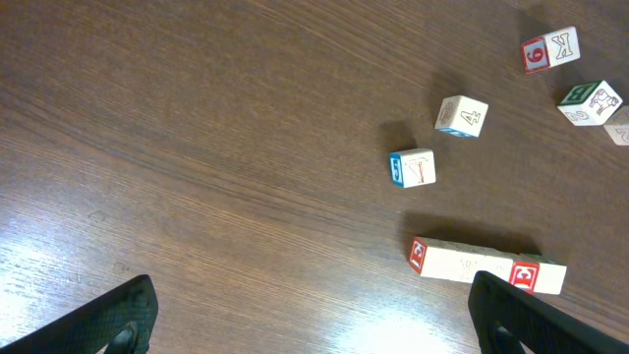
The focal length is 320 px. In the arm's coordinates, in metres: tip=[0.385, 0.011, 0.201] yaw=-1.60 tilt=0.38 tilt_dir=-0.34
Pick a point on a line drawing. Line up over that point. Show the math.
Line drawing: at (603, 98)
Where the gripper would land: (287, 191)
Error right in the image: about 0.295 m
Error up in the image: about 0.090 m
Image right, in the arm's axes = (cos(yaw), sin(yaw)) = (cos(-1.60), sin(-1.60)) = (-0.029, -1.000)
Image up, in the arm's axes = (-sin(yaw), cos(yaw)) = (1.000, -0.029)
Move = error right * image right + error up * image up = 0.295 * (-0.029, -1.000) + 0.090 * (1.000, -0.029) = (0.081, -0.298) m
New position = tip + move = (0.385, 0.011) + (0.081, -0.298) = (0.466, -0.287) m
Length of the move = sqrt(0.081^2 + (-0.298)^2) = 0.309 m
Lined up before moving (within 0.02 m)? 0.309 >= 0.02, so no
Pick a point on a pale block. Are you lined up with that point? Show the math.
Pale block: at (411, 162)
Where the gripper would land: (287, 191)
Error right in the image: about 0.107 m
Error up in the image: about 0.029 m
Image right, in the arm's axes = (cos(yaw), sin(yaw)) = (cos(-1.60), sin(-1.60)) = (-0.029, -1.000)
Image up, in the arm's axes = (-sin(yaw), cos(yaw)) = (1.000, -0.029)
Move = error right * image right + error up * image up = 0.107 * (-0.029, -1.000) + 0.029 * (1.000, -0.029) = (0.026, -0.108) m
New position = tip + move = (0.385, 0.011) + (0.026, -0.108) = (0.411, -0.097) m
Length of the move = sqrt(0.026^2 + (-0.108)^2) = 0.111 m
Lined up (within 0.02 m)? 0.111 >= 0.02, so no
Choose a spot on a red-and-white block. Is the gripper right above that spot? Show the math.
Red-and-white block: at (551, 49)
Where the gripper would land: (287, 191)
Error right in the image: about 0.236 m
Error up in the image: about 0.132 m
Image right, in the arm's axes = (cos(yaw), sin(yaw)) = (cos(-1.60), sin(-1.60)) = (-0.029, -1.000)
Image up, in the arm's axes = (-sin(yaw), cos(yaw)) = (1.000, -0.029)
Move = error right * image right + error up * image up = 0.236 * (-0.029, -1.000) + 0.132 * (1.000, -0.029) = (0.125, -0.240) m
New position = tip + move = (0.385, 0.011) + (0.125, -0.240) = (0.510, -0.229) m
Length of the move = sqrt(0.125^2 + (-0.240)^2) = 0.271 m
Lined up (within 0.02 m)? 0.271 >= 0.02, so no
